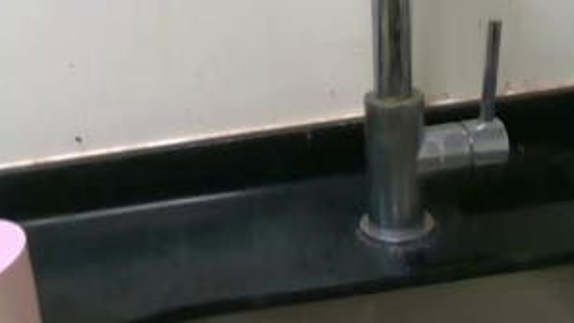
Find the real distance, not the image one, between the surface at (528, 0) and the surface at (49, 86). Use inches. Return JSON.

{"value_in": 14.4}

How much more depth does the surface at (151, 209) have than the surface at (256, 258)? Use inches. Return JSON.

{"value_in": 3.0}

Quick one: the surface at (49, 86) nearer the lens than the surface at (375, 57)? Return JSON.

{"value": false}

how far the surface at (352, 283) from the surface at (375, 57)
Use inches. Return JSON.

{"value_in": 5.5}

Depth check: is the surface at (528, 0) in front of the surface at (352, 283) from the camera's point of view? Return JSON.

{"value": false}

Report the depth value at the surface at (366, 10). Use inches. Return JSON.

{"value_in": 18.8}

